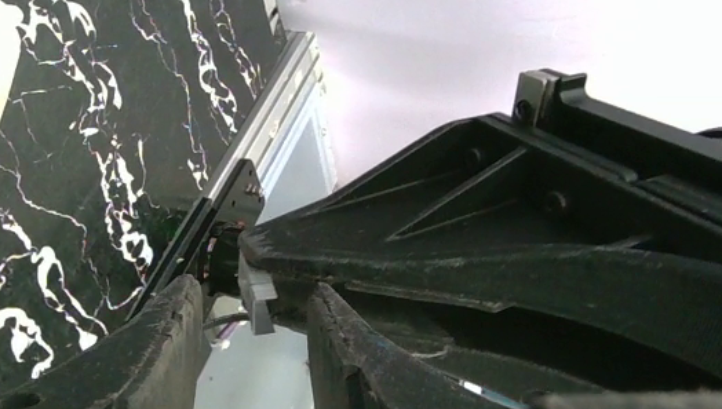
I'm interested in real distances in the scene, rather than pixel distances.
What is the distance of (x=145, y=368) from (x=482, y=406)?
45mm

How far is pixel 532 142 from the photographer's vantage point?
6.62 inches

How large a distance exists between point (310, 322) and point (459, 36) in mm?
557

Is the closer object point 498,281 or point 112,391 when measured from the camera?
point 112,391

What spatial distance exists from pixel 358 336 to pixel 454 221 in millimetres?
70

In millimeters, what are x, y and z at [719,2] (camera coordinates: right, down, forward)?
(294, -168, 550)

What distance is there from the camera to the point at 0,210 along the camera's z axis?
29.8 centimetres

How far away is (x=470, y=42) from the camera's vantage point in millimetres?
633

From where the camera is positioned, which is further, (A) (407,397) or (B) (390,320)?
(B) (390,320)

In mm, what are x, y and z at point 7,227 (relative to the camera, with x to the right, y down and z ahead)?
(-197, 13, 305)

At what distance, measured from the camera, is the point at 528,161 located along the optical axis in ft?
0.552

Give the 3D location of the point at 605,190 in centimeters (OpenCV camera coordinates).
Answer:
(5.7, -0.3, 15.1)

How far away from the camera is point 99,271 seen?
1.269 ft

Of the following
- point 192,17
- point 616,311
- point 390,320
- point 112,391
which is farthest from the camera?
point 192,17

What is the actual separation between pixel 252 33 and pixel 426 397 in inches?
20.60

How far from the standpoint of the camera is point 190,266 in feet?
1.606

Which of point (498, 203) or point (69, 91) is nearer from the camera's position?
point (498, 203)

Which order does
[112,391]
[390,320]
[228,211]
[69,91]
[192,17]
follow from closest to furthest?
[112,391] → [390,320] → [69,91] → [192,17] → [228,211]

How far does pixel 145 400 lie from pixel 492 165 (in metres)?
0.119

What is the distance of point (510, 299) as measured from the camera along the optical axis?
14.3cm

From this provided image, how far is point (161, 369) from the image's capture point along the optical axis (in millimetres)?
83

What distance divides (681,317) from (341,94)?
63.2 cm

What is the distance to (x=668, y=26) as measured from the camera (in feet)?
1.890
